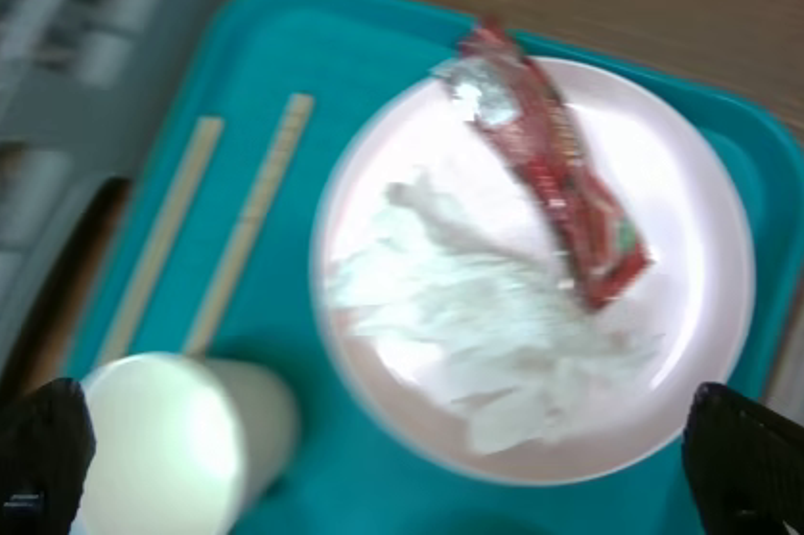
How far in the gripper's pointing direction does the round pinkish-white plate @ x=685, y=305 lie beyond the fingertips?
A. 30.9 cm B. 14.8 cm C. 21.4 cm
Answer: B. 14.8 cm
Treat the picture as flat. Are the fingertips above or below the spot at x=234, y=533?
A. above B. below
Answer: A. above
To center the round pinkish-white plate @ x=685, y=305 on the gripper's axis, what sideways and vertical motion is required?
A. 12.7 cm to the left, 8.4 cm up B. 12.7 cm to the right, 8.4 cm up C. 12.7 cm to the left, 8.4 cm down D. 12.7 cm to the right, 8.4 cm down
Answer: D. 12.7 cm to the right, 8.4 cm down
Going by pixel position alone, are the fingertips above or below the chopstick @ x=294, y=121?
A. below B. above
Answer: A. below
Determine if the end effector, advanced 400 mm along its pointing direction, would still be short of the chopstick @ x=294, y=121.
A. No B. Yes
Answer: A. No
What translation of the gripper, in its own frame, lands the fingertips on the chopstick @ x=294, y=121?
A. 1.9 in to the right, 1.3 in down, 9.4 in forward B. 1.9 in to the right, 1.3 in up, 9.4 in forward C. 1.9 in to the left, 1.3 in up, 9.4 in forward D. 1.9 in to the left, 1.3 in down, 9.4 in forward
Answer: D. 1.9 in to the left, 1.3 in down, 9.4 in forward
